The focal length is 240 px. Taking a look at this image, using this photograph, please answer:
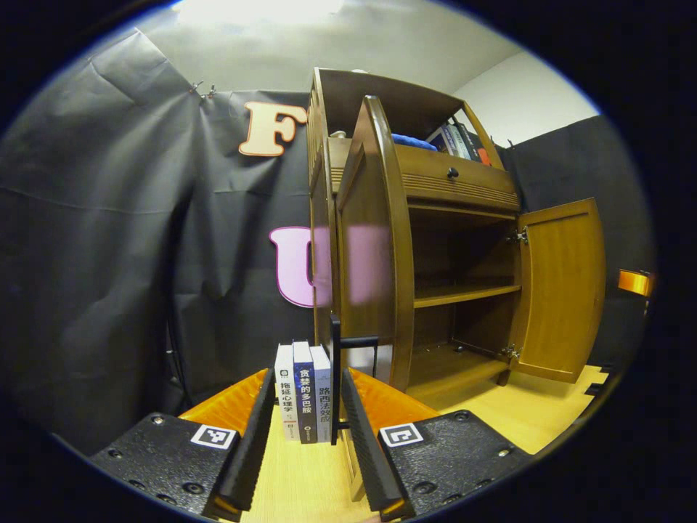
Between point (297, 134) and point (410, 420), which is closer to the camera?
point (410, 420)

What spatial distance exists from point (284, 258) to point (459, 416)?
29.01 inches

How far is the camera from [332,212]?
402 millimetres

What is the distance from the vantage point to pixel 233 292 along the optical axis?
65.4 cm

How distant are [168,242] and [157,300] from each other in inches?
6.35

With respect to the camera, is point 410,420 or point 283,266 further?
point 283,266

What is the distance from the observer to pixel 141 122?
318 mm

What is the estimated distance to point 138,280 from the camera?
13.32 inches

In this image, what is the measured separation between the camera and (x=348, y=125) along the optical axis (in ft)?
2.616

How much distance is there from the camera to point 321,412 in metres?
0.380

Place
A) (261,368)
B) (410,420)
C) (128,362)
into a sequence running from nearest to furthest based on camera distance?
(410,420) < (128,362) < (261,368)

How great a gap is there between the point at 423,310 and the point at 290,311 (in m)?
0.489

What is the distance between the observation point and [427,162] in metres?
0.451

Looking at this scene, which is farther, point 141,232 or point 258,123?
point 258,123

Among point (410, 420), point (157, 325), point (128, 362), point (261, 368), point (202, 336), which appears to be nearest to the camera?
point (410, 420)

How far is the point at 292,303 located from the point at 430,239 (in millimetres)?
550

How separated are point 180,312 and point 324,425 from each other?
478 mm

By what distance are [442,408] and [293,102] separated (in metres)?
1.317

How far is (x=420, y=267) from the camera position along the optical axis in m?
0.804

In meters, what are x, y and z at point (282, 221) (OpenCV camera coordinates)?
(-0.221, -0.155, 0.757)

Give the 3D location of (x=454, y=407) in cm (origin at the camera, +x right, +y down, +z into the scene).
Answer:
(29.7, 41.3, 43.6)

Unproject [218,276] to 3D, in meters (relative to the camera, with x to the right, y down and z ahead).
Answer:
(-0.388, 0.051, 0.614)

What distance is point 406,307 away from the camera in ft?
0.557
